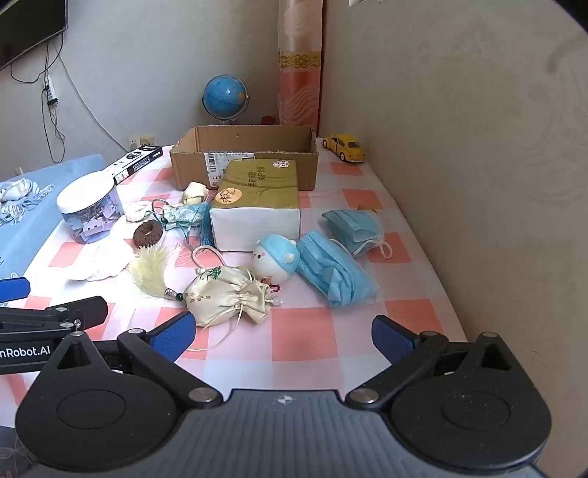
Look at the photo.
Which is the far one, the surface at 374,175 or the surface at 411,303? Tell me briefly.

The surface at 374,175, by depth.

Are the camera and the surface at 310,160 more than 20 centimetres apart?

yes

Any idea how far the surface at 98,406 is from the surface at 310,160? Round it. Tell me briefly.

Close to 39 centimetres.

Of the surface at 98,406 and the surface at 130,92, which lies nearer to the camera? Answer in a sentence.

The surface at 98,406 is closest.

